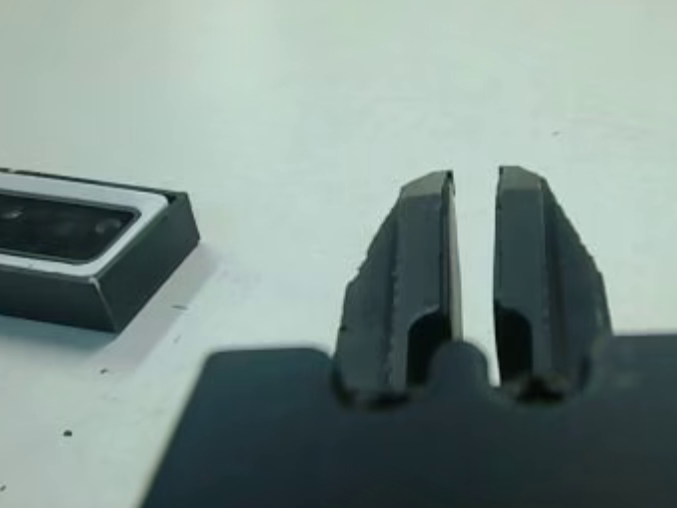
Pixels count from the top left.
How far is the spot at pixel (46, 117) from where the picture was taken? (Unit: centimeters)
roughly 33.1 cm
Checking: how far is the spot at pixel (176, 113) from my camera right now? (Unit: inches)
roughly 12.8 in
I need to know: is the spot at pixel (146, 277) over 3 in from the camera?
yes
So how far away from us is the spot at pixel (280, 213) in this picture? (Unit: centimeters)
roughly 24.9 cm
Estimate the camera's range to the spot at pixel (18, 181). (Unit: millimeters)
roughly 240 mm
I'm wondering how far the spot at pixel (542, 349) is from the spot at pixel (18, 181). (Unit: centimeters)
roughly 22.0 cm
